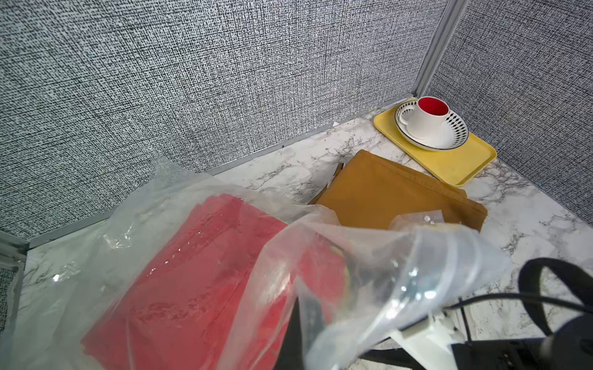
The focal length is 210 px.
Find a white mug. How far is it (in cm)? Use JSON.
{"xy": [429, 113], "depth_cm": 58.8}
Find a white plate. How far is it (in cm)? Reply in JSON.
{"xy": [452, 135], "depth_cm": 60.0}
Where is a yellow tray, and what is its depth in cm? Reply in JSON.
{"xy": [456, 165], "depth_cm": 55.9}
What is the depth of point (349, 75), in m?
0.599
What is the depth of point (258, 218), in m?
0.361
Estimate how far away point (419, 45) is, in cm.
65.7
